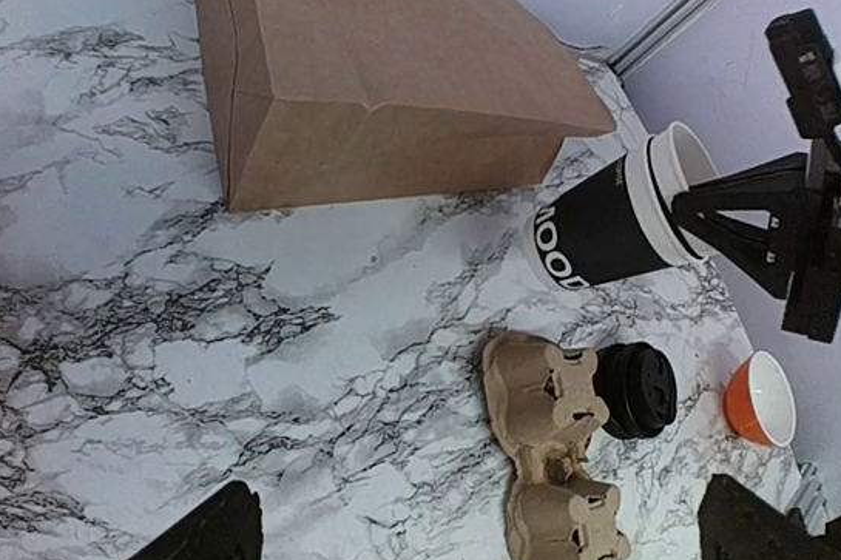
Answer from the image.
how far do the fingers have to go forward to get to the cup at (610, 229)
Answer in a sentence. The along-axis distance from the fingertips to the cup at (610, 229) works out to 22.5cm.
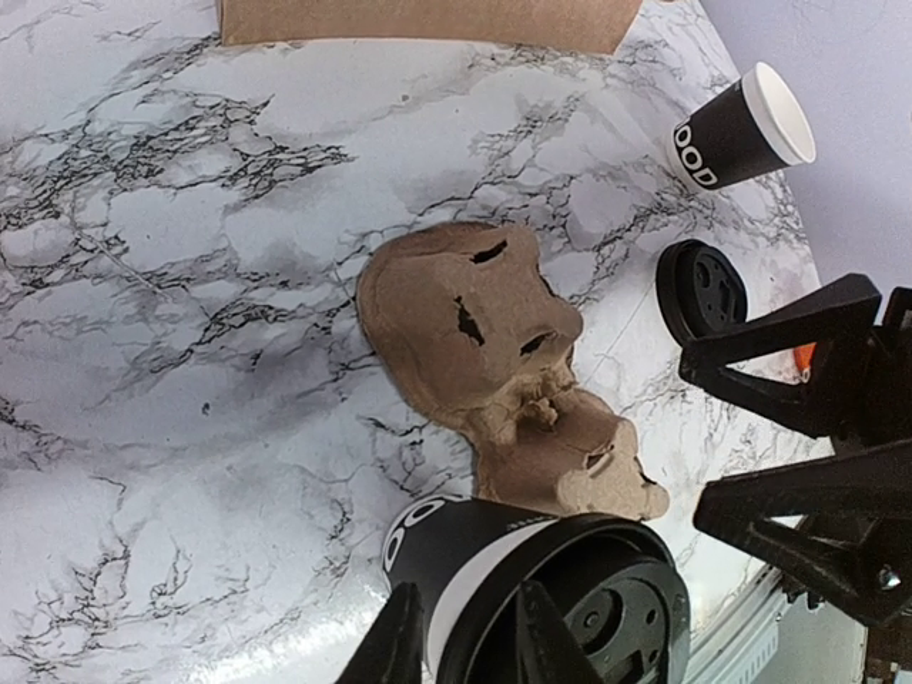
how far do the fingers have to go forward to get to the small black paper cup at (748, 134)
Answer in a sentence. The along-axis distance from the fingertips to the small black paper cup at (748, 134) works out to 26.6cm.
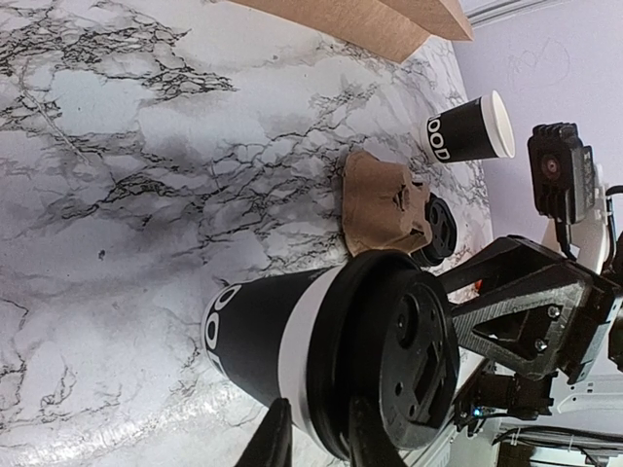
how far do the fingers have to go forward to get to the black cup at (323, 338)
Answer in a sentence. The along-axis distance from the fingertips to the black cup at (323, 338) works out to 1.3cm.
